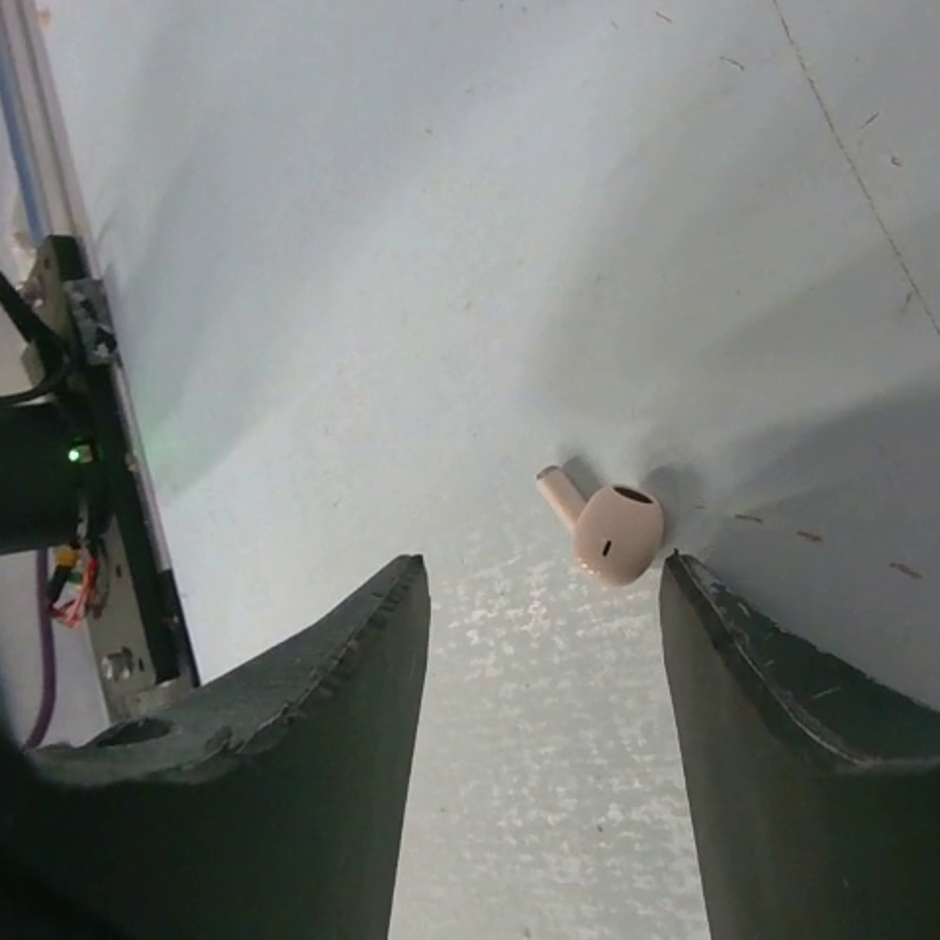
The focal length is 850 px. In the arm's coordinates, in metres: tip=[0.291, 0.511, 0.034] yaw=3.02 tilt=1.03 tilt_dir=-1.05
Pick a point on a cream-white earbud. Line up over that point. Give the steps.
Cream-white earbud: pixel (613, 519)
Spot straight below the gripper: (581, 562)
Offset right in the image ≈ 0.007 m
Offset up in the image ≈ 0.009 m
Image right, in the arm's axes = (cos(yaw), sin(yaw)) = (cos(3.02), sin(3.02)) = (-0.993, 0.121)
Image up, in the arm's axes = (-sin(yaw), cos(yaw)) = (-0.121, -0.993)
Move = offset right · image right + offset up · image up = 0.007 · (-0.993, 0.121) + 0.009 · (-0.121, -0.993) = (-0.008, -0.008) m
New position = tip + move = (0.291, 0.511) + (-0.008, -0.008) = (0.283, 0.503) m
Length of the move = √((-0.008)² + (-0.008)²) = 0.011 m
Lined up to begin with (within 0.02 m)? 0.011 < 0.02, so yes
